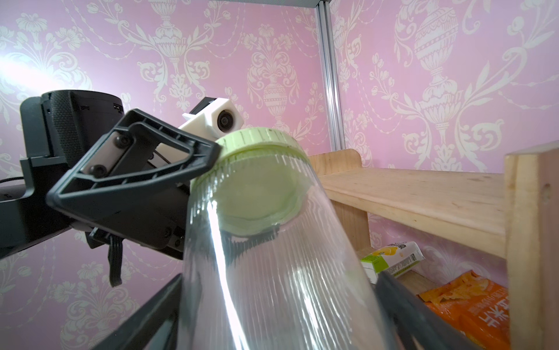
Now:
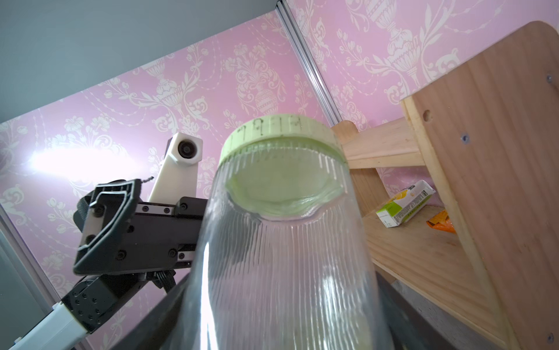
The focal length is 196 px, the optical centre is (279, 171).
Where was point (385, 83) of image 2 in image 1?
[407, 127]
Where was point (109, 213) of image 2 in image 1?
moved
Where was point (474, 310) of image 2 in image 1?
out of view
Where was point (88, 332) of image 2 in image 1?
moved
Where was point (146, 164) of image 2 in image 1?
hidden
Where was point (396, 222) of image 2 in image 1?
[377, 280]
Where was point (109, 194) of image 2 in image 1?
moved
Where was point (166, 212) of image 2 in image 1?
moved
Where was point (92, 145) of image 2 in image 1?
[47, 59]
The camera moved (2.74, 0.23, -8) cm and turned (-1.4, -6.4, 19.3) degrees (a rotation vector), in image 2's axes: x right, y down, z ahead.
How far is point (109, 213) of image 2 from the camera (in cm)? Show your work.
Match in image 1: it moved, so can't triangulate
Depth ≈ 16.3 cm
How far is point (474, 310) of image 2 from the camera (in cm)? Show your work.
Match in image 1: out of view, so can't triangulate
Depth ≈ 24.7 cm
